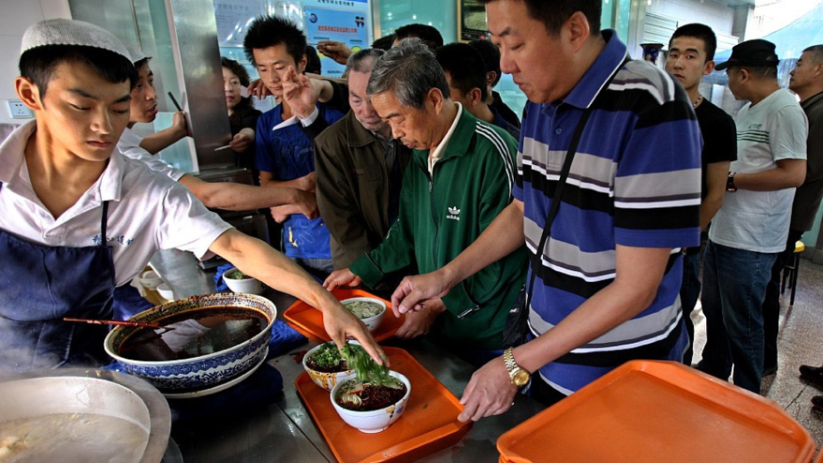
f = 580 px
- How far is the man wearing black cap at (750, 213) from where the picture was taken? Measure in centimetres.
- Roughly 275.0 cm.
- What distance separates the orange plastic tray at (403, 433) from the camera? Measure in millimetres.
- Estimated at 1269 mm.
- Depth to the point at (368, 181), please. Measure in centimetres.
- 234.5 cm from the camera.
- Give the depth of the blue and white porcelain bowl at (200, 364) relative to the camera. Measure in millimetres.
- Close to 1204 mm.
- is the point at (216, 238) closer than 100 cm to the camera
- No.
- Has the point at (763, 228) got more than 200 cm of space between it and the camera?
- Yes.
